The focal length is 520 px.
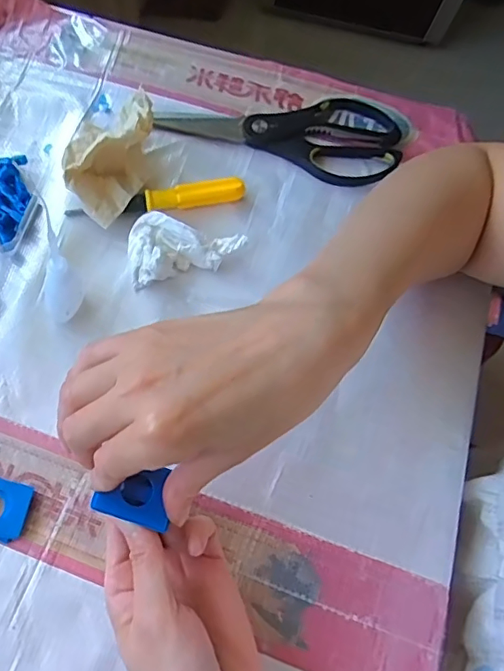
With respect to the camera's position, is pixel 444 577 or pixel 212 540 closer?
pixel 212 540

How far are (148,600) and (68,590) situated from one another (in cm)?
8.0

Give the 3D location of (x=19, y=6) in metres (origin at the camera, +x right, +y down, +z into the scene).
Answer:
(-0.238, -0.334, 0.494)

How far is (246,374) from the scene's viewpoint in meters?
0.233

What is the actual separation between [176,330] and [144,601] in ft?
0.455

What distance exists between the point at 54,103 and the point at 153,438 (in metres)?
0.373

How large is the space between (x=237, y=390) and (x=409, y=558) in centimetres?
19.9

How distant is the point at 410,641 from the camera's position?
33.3 centimetres

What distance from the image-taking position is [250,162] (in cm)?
46.3

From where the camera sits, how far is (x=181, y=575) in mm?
301

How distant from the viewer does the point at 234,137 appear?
467 mm

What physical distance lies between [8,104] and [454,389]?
442 mm

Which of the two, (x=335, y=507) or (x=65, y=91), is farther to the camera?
(x=65, y=91)

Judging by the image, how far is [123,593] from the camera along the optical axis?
0.910 ft

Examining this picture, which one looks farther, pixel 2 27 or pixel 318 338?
pixel 2 27

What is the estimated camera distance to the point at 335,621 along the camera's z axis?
0.329 meters

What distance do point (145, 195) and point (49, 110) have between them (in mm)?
136

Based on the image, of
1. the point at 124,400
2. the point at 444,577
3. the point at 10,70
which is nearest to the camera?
the point at 124,400

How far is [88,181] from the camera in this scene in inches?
15.59

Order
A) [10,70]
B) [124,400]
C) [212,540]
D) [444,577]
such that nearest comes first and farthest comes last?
1. [124,400]
2. [212,540]
3. [444,577]
4. [10,70]

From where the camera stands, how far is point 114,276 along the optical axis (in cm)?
39.8

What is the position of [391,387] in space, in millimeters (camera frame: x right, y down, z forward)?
(92, 37, 398)

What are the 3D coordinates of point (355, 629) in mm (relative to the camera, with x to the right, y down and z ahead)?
(56, 175, 329)
